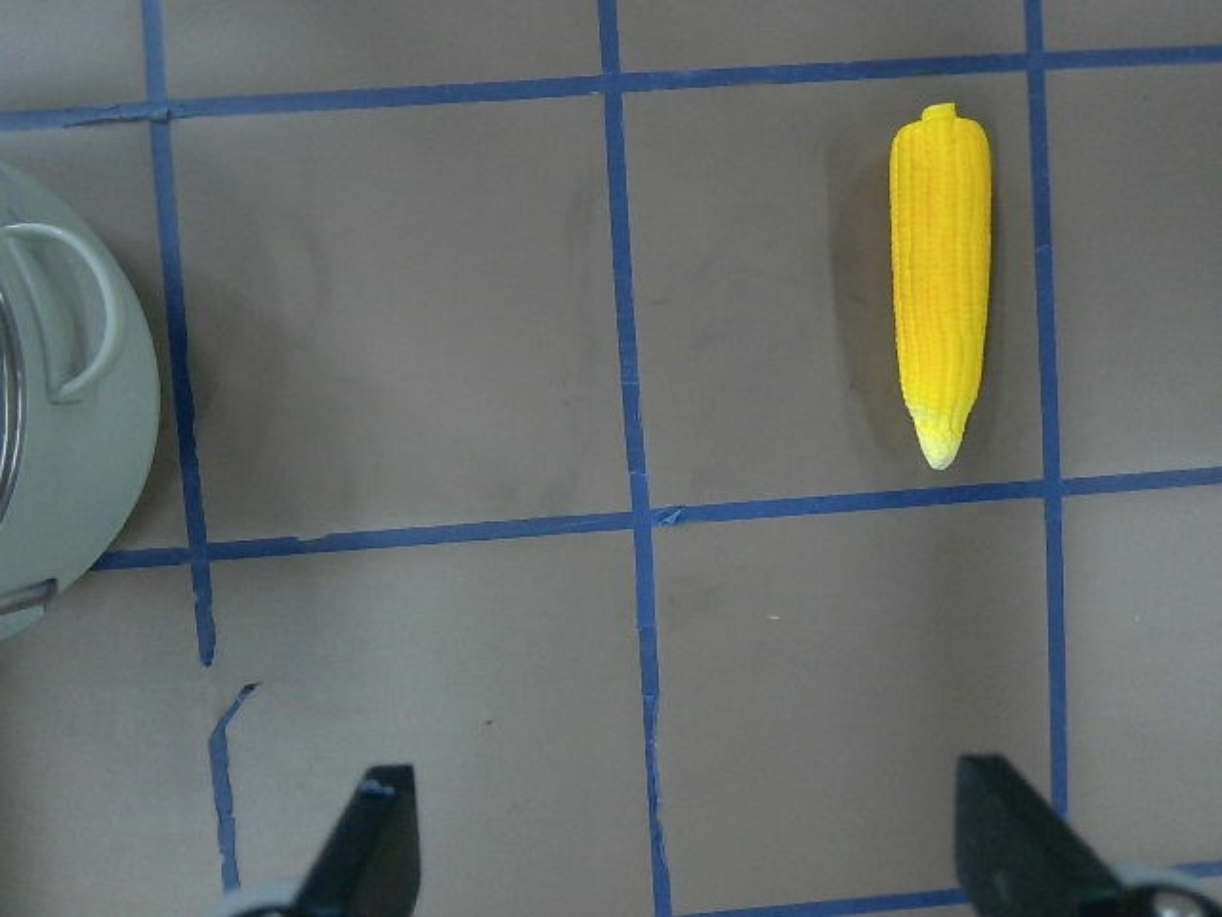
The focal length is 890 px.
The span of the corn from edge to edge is 4.6 centimeters.
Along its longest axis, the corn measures 18.7 centimeters.
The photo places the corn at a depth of 44.4 centimeters.
